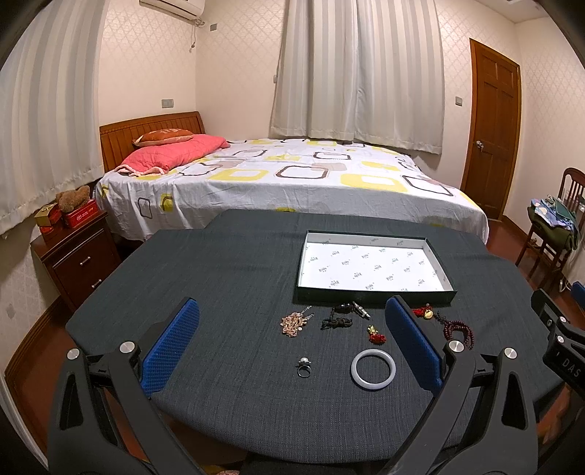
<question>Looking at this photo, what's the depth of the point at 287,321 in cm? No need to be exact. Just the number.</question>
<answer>36</answer>
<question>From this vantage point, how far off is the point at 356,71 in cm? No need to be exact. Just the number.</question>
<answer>157</answer>
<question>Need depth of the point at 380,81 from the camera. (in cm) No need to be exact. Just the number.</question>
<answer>156</answer>
